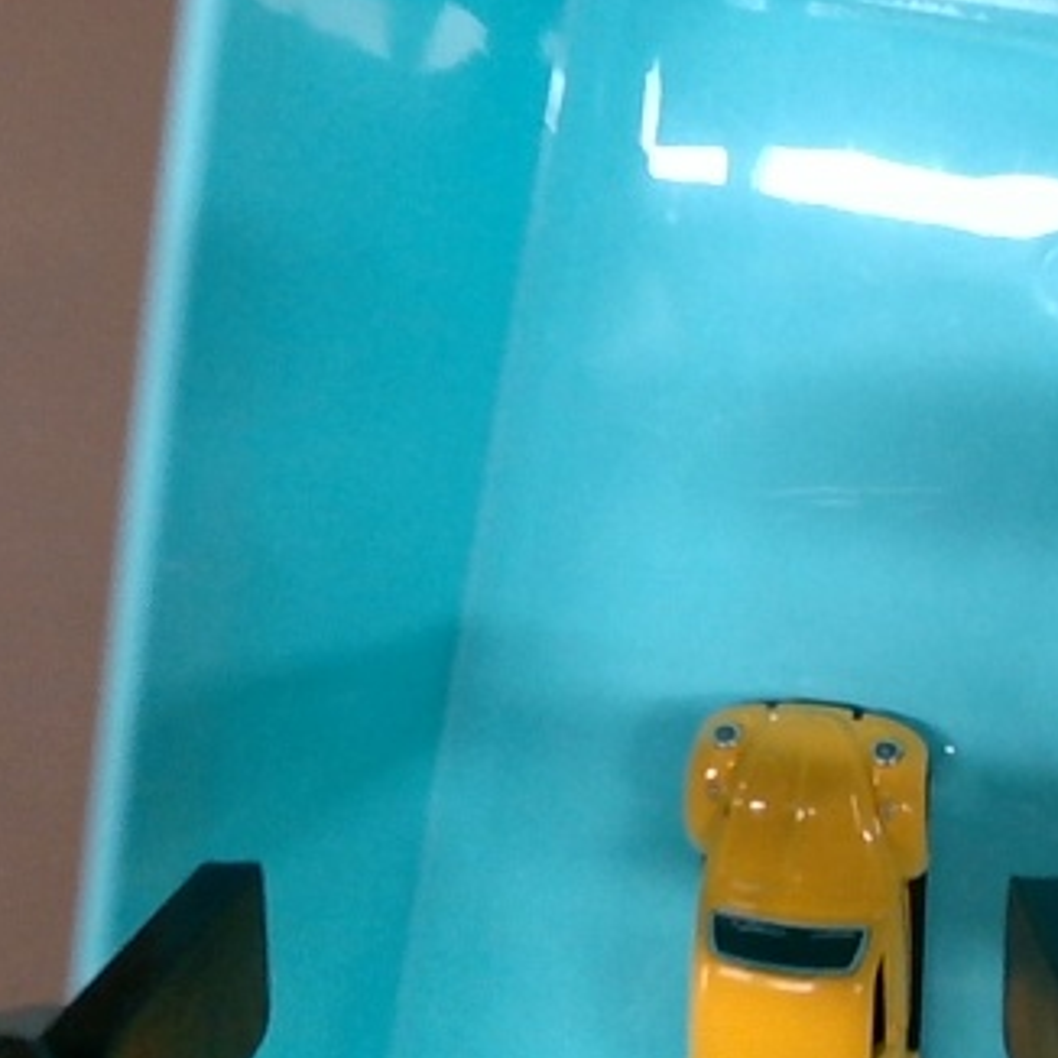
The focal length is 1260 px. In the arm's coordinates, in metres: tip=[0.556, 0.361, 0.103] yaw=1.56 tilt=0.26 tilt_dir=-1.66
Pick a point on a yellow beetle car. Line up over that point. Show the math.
Yellow beetle car: pixel (806, 790)
Spot straight below the gripper: (774, 764)
Offset right in the picture ≈ 0.007 m
Offset up in the picture ≈ -0.005 m
Picture right, in the arm's axes = (cos(yaw), sin(yaw)) = (cos(1.56), sin(1.56)) = (0.011, 1.000)
Picture up, in the arm's axes = (-sin(yaw), cos(yaw)) = (-1.000, 0.011)
Move = offset right × picture right + offset up × picture up = 0.007 × (0.011, 1.000) + (-0.005) × (-1.000, 0.011) = (0.005, 0.007) m
New position = tip + move = (0.556, 0.361) + (0.005, 0.007) = (0.561, 0.368) m
Distance to move = √(0.005² + 0.007²) = 0.009 m
Already lined up (within 0.02 m)? 0.009 < 0.02, so yes
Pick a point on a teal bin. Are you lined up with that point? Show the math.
Teal bin: pixel (1007, 212)
Spot straight below the gripper: (774, 764)
Offset right in the picture ≈ 0.044 m
Offset up in the picture ≈ 0.106 m
Picture right, in the arm's axes = (cos(yaw), sin(yaw)) = (cos(1.56), sin(1.56)) = (0.011, 1.000)
Picture up, in the arm's axes = (-sin(yaw), cos(yaw)) = (-1.000, 0.011)
Move = offset right × picture right + offset up × picture up = 0.044 × (0.011, 1.000) + 0.106 × (-1.000, 0.011) = (-0.106, 0.045) m
New position = tip + move = (0.556, 0.361) + (-0.106, 0.045) = (0.450, 0.406) m
Distance to move = √((-0.106)² + 0.045²) = 0.115 m
Lined up (within 0.02 m)? 0.115 ≥ 0.02, so no
